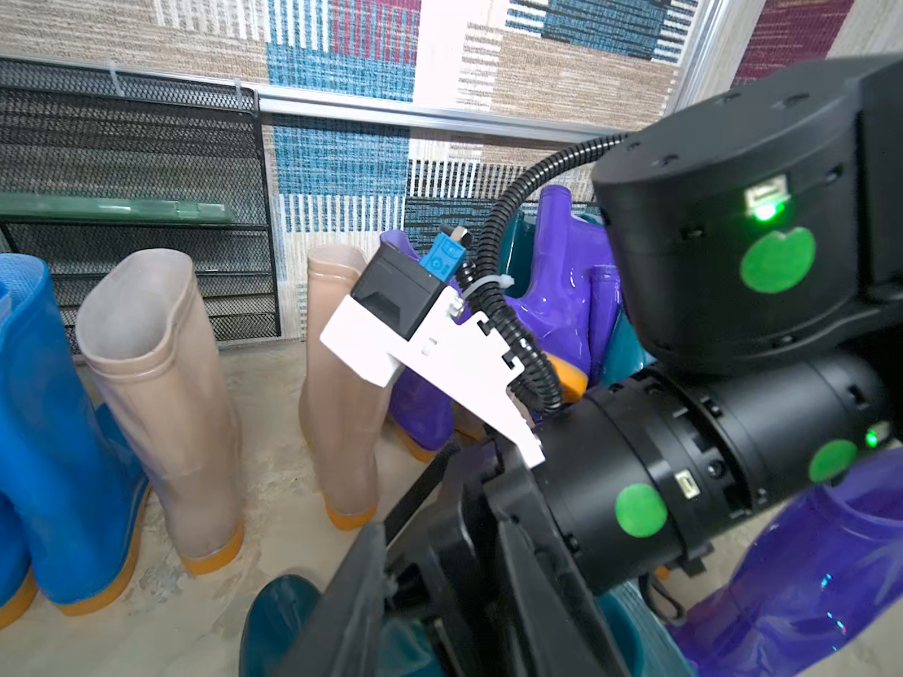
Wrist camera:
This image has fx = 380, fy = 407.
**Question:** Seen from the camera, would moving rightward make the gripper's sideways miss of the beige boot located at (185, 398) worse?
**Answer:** yes

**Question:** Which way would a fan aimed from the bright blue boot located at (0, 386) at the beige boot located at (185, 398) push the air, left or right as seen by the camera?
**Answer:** right

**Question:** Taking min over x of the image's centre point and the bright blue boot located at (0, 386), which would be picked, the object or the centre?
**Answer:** the object

